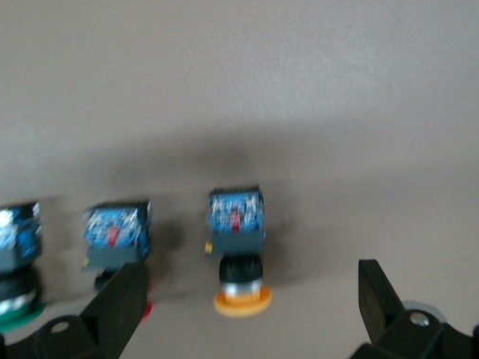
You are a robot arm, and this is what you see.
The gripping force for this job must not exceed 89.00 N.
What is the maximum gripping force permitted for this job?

The maximum permitted gripping force is 89.00 N.

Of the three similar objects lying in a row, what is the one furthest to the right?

It appears to be a push button switch with a yellow-orange end and a blue and black body.

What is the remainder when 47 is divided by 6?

The remainder is 5.

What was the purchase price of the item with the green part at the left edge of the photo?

The purchase price cannot be determined from the photo.

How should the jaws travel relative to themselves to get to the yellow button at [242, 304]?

Left 1.0 centimetres / down 5.8 centimetres / forward 6.5 centimetres.

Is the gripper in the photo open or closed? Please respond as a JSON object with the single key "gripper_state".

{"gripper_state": "open"}

